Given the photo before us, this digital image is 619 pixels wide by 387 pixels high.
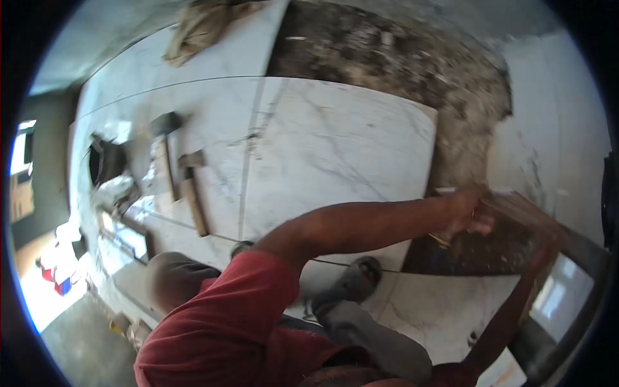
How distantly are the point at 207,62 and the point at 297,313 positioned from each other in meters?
0.90

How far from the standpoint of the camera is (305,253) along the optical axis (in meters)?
0.25

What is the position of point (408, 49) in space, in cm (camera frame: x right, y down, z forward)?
(29.6, -48.1, 43.7)

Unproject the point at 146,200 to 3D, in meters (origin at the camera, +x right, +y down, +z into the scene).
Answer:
(-0.709, -0.007, 0.610)

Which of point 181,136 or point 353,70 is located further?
point 181,136

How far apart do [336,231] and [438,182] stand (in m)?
0.47

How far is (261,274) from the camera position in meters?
0.19

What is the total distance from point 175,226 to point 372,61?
86.3 centimetres

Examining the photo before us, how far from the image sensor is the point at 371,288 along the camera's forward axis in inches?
21.40

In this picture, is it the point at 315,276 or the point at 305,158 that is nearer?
the point at 305,158

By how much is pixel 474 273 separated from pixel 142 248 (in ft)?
4.43

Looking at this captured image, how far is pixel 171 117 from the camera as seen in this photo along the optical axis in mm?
498

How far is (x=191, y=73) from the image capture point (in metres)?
0.48

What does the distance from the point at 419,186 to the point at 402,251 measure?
0.20 metres

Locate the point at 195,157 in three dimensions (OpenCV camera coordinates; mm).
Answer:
(-374, -140, 531)

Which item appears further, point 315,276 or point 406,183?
point 315,276

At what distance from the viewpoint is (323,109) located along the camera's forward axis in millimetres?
479

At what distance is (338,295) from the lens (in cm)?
53.5

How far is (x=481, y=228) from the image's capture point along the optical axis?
0.26 metres

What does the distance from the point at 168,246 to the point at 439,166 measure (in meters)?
1.00

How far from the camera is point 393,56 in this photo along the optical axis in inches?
17.52
